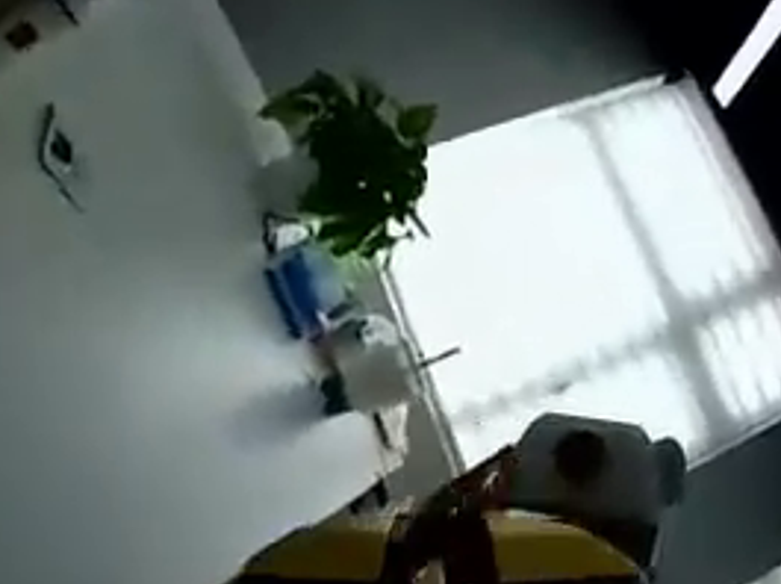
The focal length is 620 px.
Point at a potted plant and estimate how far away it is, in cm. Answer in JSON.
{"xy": [361, 175], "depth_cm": 118.2}
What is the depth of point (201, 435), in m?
0.458
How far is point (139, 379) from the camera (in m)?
0.388
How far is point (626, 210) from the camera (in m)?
2.614
